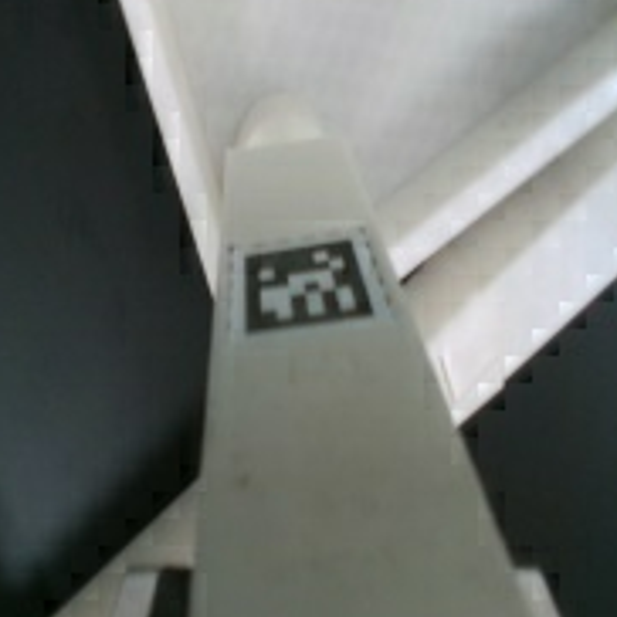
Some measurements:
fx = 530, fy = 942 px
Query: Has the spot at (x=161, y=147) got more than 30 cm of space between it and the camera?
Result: No
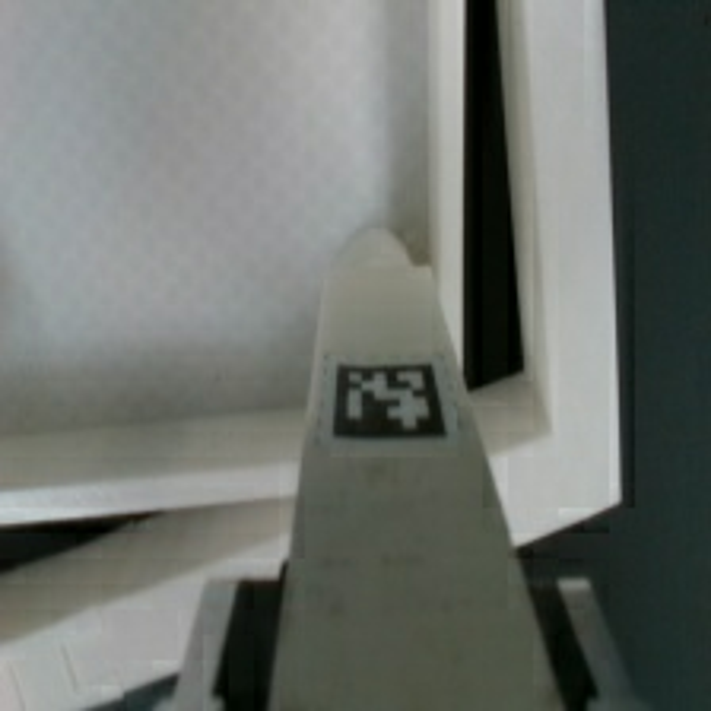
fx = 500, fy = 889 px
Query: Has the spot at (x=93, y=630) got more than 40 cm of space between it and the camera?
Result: No
